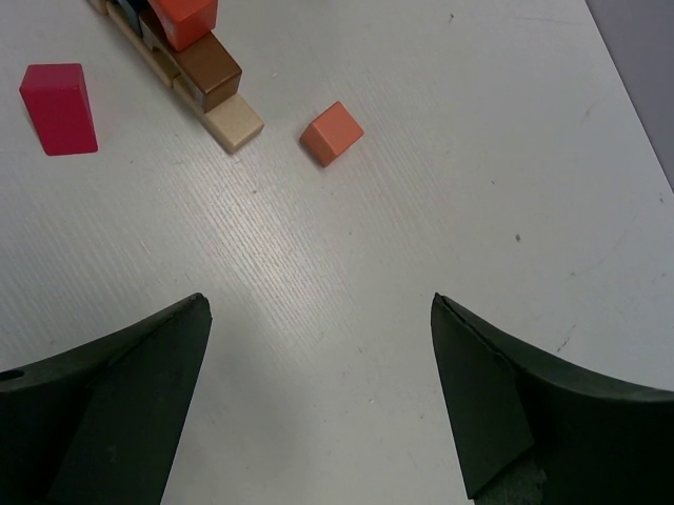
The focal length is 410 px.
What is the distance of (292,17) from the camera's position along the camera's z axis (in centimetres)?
31.5

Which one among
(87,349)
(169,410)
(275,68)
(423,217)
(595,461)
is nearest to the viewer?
(595,461)

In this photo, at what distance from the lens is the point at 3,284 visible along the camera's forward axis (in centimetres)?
24.4

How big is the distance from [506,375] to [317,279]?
23.0cm

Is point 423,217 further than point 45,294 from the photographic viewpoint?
Yes

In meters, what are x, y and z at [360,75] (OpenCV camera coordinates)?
(0.019, -0.148, 0.332)

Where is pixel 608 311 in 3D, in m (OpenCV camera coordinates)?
(0.271, 0.053, 0.408)

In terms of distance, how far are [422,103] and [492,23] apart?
117 millimetres

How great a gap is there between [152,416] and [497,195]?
0.342m

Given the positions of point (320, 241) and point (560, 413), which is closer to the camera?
point (560, 413)

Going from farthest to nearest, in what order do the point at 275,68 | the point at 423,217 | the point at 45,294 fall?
1. the point at 423,217
2. the point at 275,68
3. the point at 45,294

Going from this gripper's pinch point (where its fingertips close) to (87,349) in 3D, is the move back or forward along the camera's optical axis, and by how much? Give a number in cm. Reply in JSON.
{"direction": "back", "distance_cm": 5.7}

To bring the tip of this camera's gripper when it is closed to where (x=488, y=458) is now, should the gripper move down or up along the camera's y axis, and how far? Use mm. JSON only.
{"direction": "down", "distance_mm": 30}

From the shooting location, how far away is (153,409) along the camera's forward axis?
105 mm

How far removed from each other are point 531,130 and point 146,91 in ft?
1.090

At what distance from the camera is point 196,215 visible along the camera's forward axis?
283mm

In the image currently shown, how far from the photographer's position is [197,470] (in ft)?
0.895

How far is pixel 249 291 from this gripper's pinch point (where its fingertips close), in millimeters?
153

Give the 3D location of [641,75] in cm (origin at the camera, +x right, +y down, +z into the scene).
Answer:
(31.4, -19.0, 42.1)

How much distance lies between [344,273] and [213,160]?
4.95 inches

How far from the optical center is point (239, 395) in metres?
0.285

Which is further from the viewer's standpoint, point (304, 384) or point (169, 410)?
point (304, 384)

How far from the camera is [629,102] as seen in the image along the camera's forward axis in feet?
1.429

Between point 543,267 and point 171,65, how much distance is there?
350mm

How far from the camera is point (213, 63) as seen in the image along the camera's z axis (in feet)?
0.816

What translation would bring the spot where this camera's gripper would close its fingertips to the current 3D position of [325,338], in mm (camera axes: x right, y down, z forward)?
(-2, 43, 159)

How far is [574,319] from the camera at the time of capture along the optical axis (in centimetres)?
39.3
